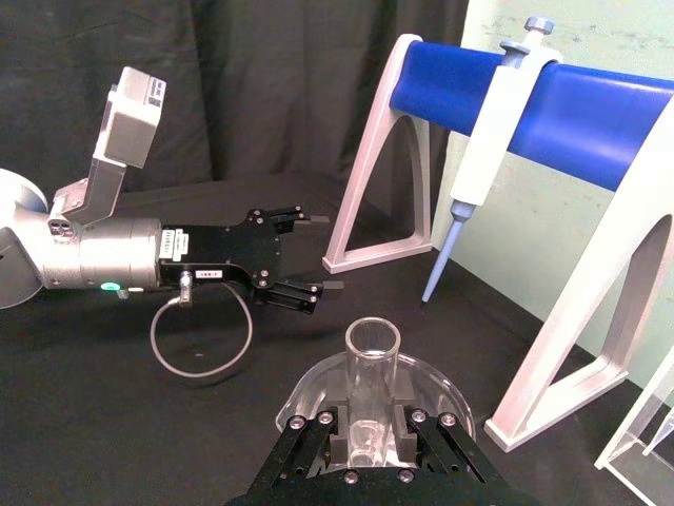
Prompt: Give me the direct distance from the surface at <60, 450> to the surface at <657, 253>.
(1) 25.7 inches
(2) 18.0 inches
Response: 2

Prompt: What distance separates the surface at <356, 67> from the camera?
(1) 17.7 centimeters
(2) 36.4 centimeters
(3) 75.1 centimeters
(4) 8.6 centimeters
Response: 3

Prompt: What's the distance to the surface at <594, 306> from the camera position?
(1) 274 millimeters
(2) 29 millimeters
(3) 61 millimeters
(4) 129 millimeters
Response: 1

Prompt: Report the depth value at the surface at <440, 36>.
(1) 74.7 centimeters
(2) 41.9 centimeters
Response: 1

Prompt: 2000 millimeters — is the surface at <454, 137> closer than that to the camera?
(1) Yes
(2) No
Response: 1

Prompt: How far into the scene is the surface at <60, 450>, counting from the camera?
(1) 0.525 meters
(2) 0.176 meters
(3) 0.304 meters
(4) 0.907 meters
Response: 3

